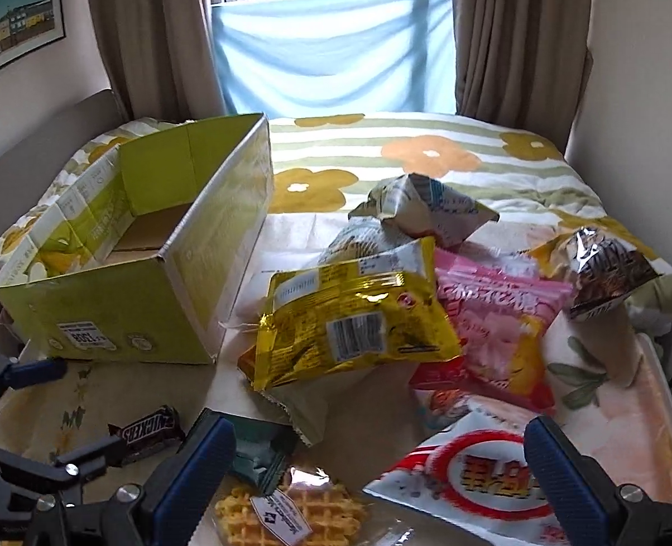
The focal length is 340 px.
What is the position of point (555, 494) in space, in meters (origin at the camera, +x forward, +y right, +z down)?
(0.067, 0.061, 0.061)

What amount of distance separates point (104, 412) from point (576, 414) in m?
0.41

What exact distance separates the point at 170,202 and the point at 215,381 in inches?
12.96

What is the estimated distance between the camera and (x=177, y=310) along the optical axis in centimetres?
22.8

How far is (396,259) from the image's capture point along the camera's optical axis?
0.729 feet

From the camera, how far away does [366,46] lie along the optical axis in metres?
1.26

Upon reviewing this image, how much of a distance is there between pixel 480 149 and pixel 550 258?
78.9 cm

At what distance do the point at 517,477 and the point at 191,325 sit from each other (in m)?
0.23

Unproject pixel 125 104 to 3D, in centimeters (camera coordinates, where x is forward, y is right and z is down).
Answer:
(130.0, -105.0, -86.0)

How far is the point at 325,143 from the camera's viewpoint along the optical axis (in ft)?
3.43

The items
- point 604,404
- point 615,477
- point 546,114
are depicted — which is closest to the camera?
point 615,477

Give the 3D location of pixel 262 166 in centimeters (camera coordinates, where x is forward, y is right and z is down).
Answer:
(39.2, -8.9, -12.8)

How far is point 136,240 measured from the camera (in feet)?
1.43

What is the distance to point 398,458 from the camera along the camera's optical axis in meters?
0.20

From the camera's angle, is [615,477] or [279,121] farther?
[279,121]

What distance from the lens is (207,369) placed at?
279 mm

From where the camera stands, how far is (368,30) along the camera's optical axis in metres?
1.21

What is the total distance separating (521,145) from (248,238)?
1010mm

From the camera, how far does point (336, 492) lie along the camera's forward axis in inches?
6.95

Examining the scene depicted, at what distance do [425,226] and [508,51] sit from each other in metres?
1.23

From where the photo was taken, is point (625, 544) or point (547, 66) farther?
point (547, 66)

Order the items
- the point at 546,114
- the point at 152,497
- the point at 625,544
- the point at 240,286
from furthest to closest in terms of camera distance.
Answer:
the point at 546,114 > the point at 240,286 > the point at 152,497 > the point at 625,544

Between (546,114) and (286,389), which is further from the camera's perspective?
(546,114)
